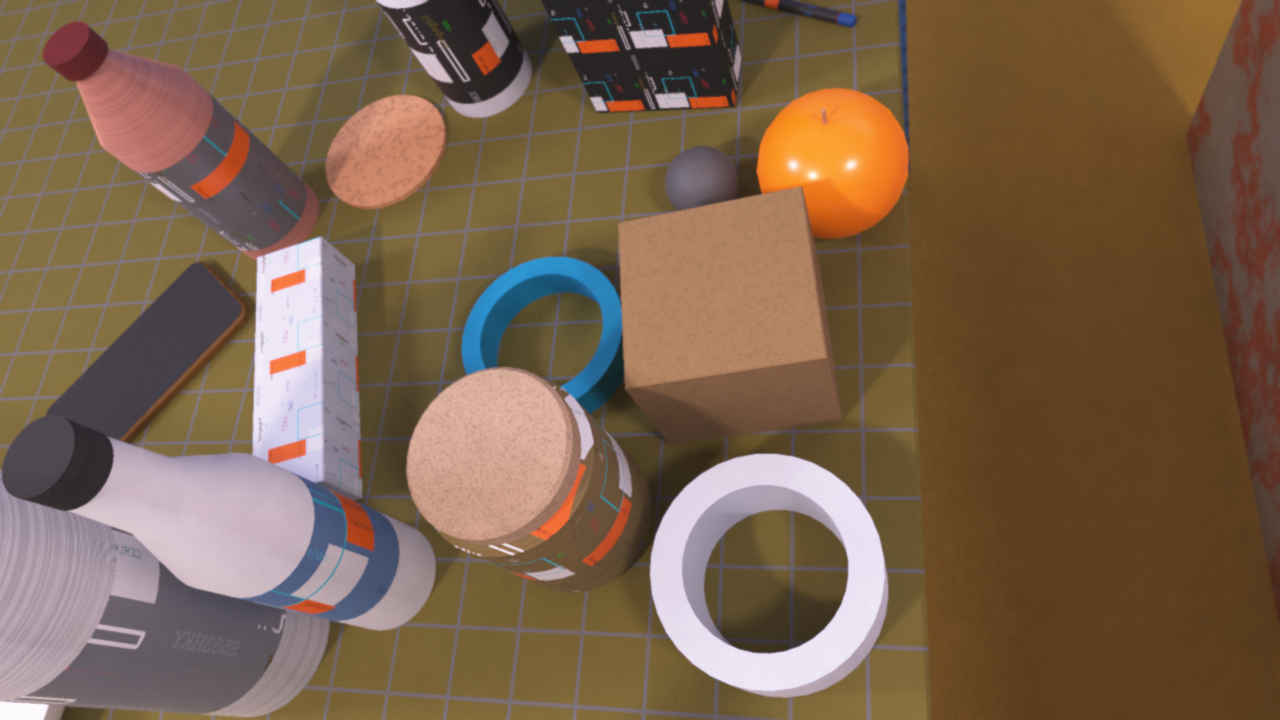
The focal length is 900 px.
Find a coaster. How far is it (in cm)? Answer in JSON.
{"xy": [386, 152], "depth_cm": 64.1}
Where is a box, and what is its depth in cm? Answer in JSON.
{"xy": [727, 319], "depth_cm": 42.1}
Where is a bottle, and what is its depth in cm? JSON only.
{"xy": [232, 524], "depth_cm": 36.8}
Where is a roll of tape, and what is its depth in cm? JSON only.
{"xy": [536, 287], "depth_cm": 54.9}
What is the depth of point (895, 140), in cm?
46.6
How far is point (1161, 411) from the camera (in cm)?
102.0
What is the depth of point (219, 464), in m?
0.376
